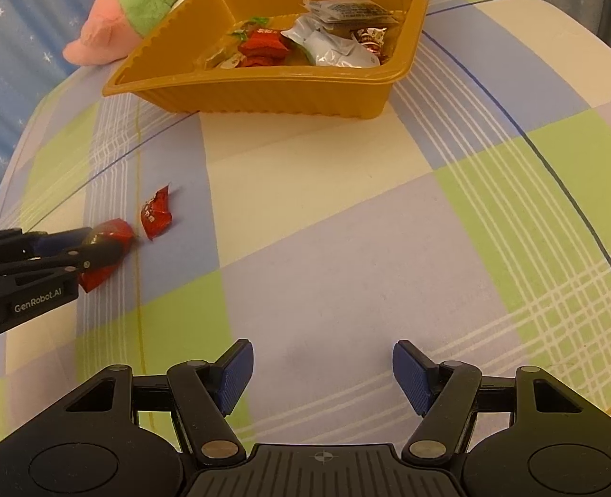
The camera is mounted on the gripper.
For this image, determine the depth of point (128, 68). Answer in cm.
28cm
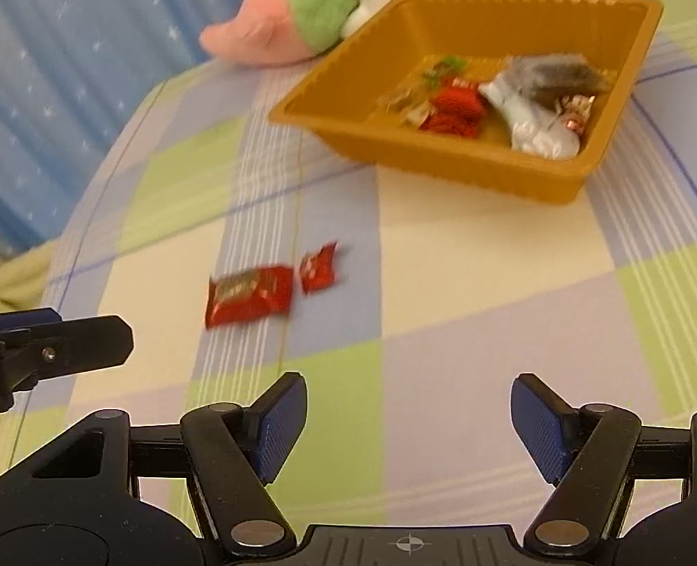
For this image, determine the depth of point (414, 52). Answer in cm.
49cm
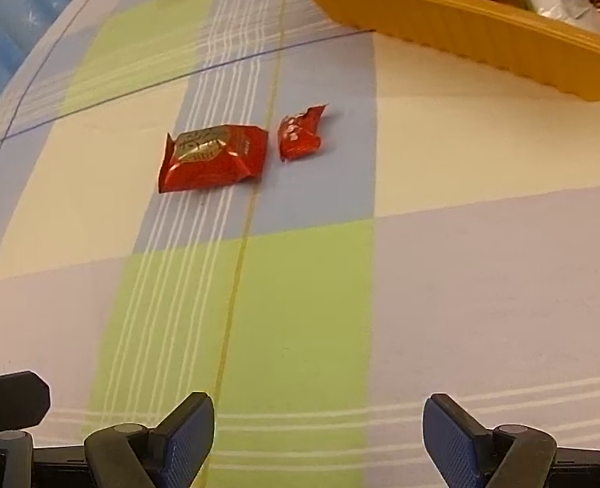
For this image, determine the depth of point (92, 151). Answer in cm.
40cm
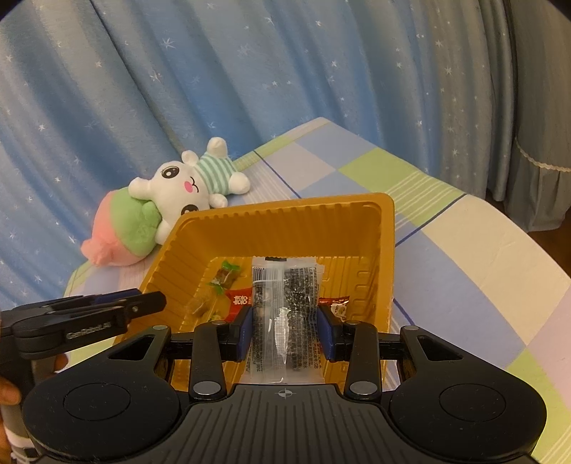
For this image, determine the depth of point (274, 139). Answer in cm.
57cm
